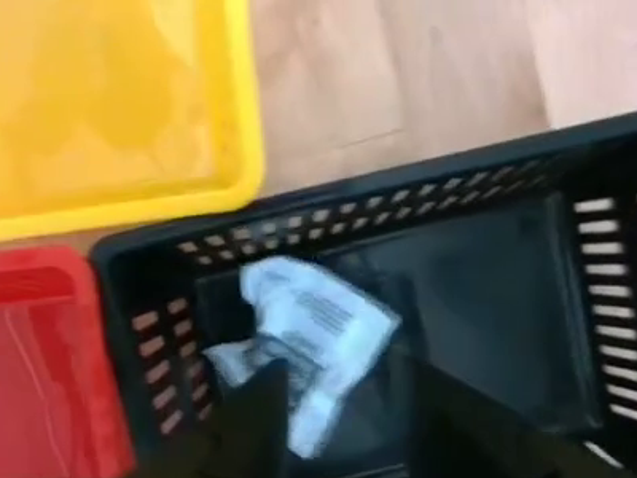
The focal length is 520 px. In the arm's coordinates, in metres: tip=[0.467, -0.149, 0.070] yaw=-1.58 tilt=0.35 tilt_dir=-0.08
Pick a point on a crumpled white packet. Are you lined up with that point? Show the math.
Crumpled white packet: at (304, 335)
Going straight down, the gripper lands at: (320, 348)
Offset right in the picture ≈ -0.005 m
Offset up in the picture ≈ 0.004 m
Picture right, in the arm's axes = (cos(yaw), sin(yaw)) = (cos(-1.58), sin(-1.58)) = (-0.009, -1.000)
Picture up, in the arm's axes = (-sin(yaw), cos(yaw)) = (1.000, -0.009)
Move = offset right × picture right + offset up × picture up = -0.005 × (-0.009, -1.000) + 0.004 × (1.000, -0.009) = (0.004, 0.005) m
Target = tip + move = (0.467, -0.149) + (0.004, 0.005) = (0.471, -0.144) m
Length of the move = √(0.004² + 0.005²) = 0.006 m
Lined up (within 0.02 m)? 0.006 < 0.02, so yes
